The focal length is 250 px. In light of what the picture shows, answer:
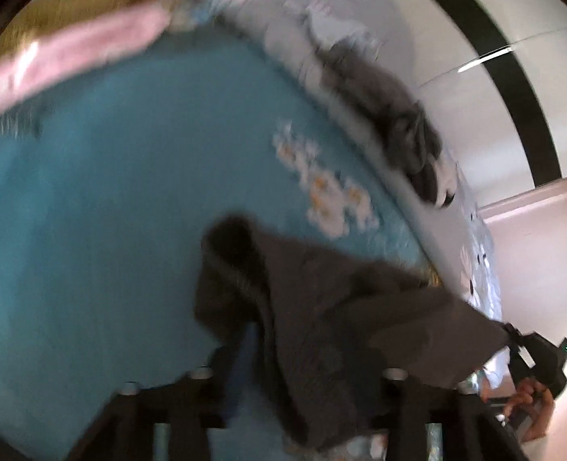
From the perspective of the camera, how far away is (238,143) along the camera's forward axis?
0.279 metres

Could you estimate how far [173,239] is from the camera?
196 millimetres

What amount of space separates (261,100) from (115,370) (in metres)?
0.368

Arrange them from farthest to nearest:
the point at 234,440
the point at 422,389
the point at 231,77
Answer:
the point at 231,77 → the point at 234,440 → the point at 422,389

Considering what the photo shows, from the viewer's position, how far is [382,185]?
0.454 m

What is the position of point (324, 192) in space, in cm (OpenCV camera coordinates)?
(5.7, -5.3, 34.2)

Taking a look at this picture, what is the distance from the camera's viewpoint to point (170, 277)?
0.599 feet

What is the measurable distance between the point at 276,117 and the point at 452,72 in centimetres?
152.1

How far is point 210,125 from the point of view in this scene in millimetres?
264

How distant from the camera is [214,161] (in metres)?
0.250

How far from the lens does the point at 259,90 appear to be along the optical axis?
34.0 centimetres

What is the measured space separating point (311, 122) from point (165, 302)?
346mm

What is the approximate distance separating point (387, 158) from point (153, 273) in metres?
0.425

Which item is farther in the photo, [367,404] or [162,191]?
[162,191]

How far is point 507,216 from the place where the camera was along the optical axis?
1.559 meters

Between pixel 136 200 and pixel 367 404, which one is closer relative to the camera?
pixel 367 404

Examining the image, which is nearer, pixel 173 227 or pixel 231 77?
pixel 173 227

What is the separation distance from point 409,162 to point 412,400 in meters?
0.431

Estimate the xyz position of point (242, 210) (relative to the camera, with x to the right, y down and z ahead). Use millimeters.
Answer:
(-41, -21, 251)

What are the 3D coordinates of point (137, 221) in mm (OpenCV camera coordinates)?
(-121, -10, 180)

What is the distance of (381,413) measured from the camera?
0.055m

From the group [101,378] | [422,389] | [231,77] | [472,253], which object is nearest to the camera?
[422,389]

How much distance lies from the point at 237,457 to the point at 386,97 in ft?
1.689
